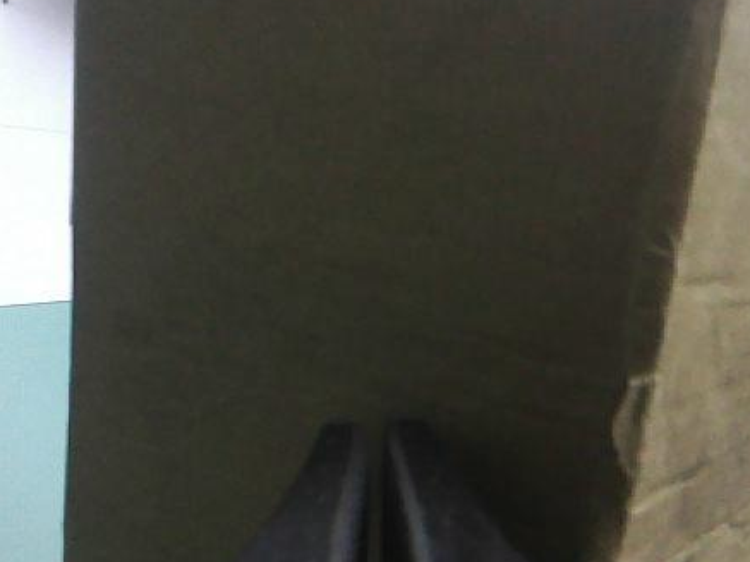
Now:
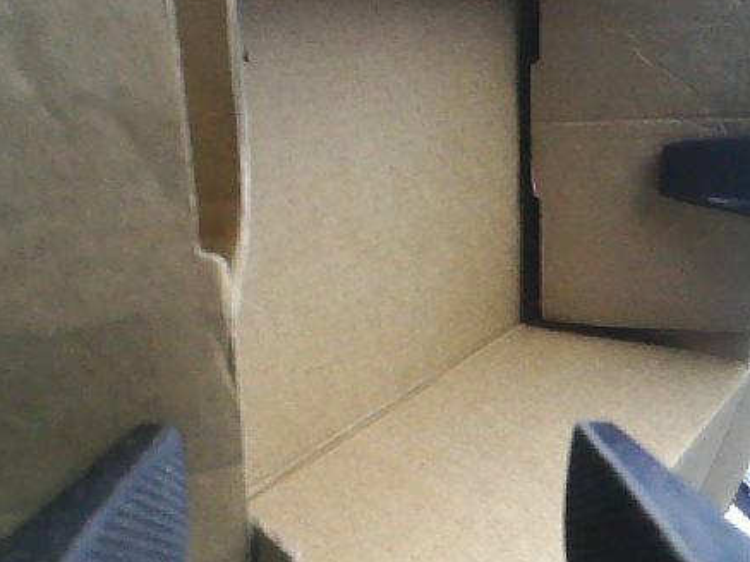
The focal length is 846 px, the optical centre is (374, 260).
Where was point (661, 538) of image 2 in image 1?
on the gripper
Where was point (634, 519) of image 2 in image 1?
on the gripper
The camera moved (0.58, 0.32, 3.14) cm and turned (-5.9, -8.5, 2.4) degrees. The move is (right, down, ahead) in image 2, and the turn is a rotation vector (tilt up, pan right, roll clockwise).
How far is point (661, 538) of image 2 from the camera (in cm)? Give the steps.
In image 1: it moves with the camera, so can't triangulate
Depth by eye ≈ 8.7 cm
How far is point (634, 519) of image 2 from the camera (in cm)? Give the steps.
In image 1: it moves with the camera, so can't triangulate
Depth by eye ≈ 9.4 cm
